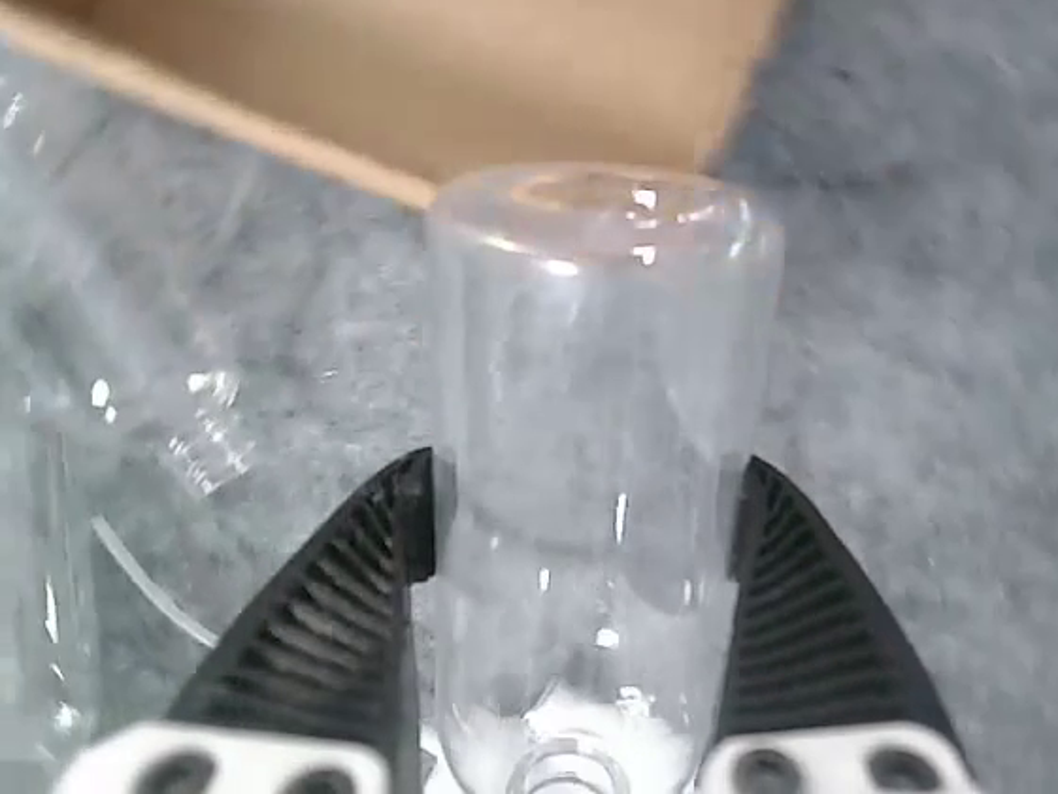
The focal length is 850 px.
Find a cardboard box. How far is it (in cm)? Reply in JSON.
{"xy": [474, 2], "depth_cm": 21.1}
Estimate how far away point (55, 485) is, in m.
0.233
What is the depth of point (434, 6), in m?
0.212
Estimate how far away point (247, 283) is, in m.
0.223
